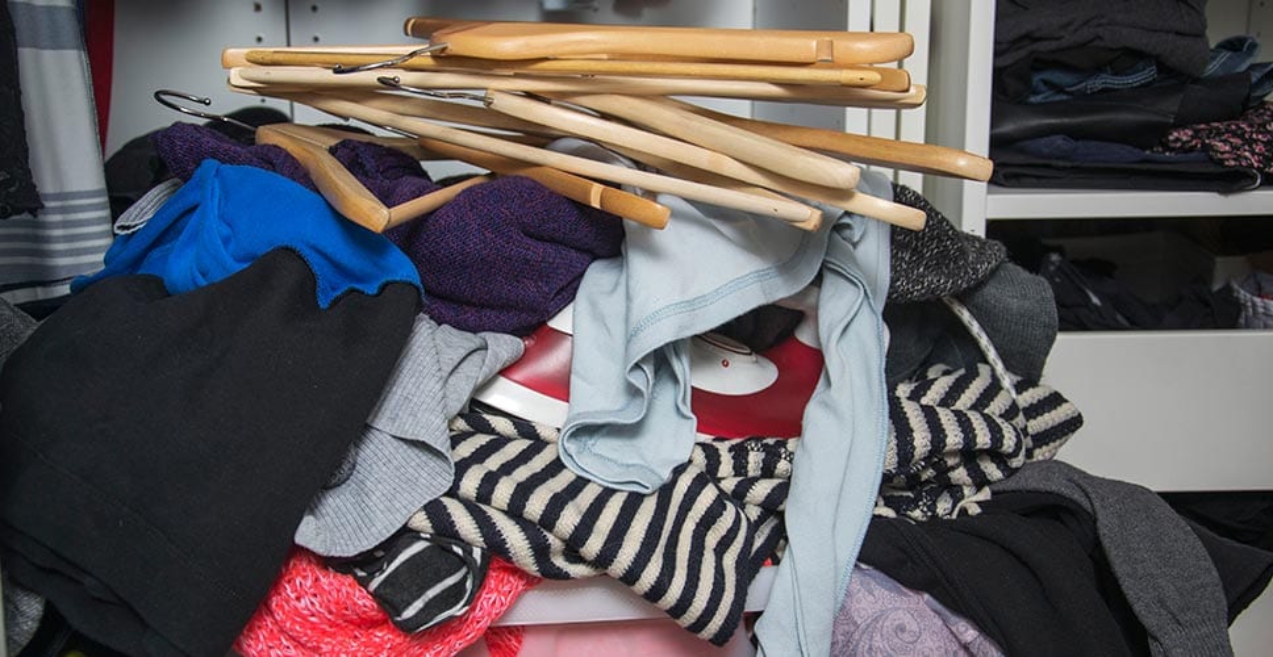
Okay, and how long is the wooden coat hanger at (571, 87)?
43.0 centimeters

